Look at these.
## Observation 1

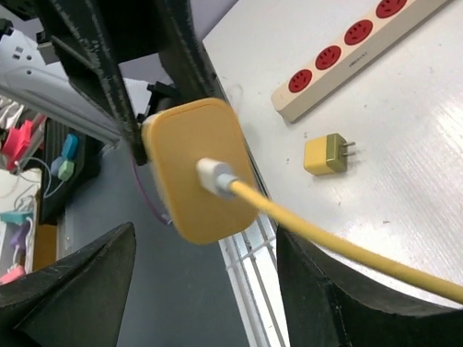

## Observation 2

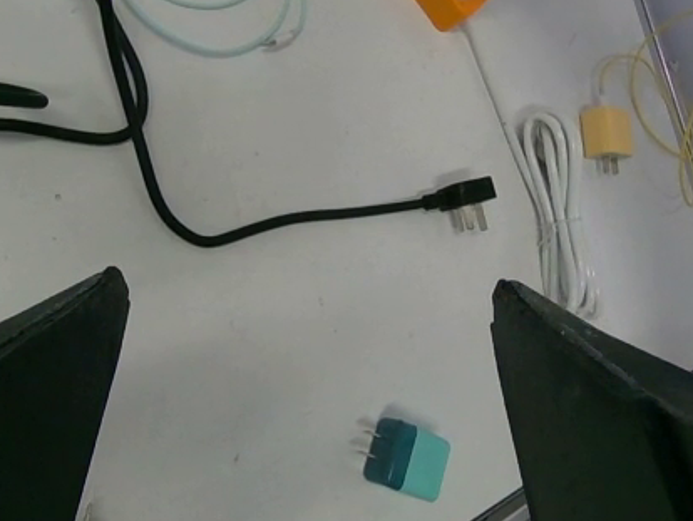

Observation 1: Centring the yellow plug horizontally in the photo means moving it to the left.
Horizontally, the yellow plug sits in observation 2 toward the right.
